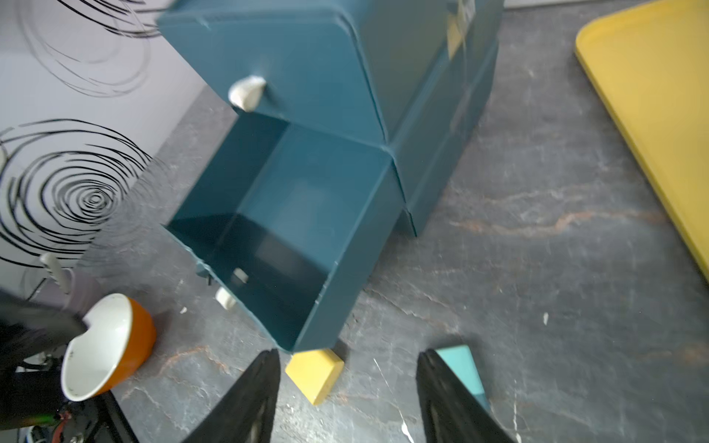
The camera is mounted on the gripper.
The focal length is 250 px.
* **fingertip distance (the bowl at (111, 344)):** 446 mm.
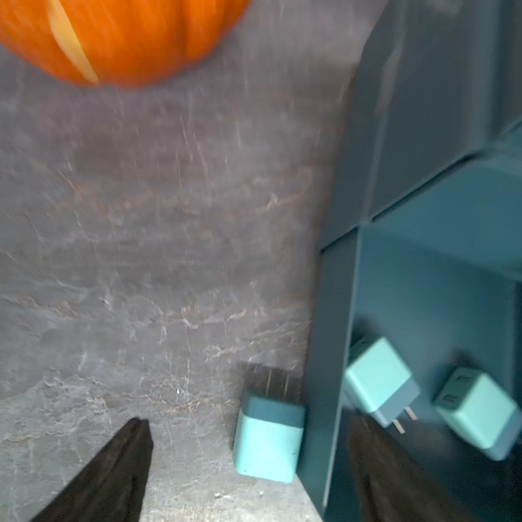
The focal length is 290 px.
* **fingertip distance (the round orange pumpkin at (102, 40)):** 199 mm.
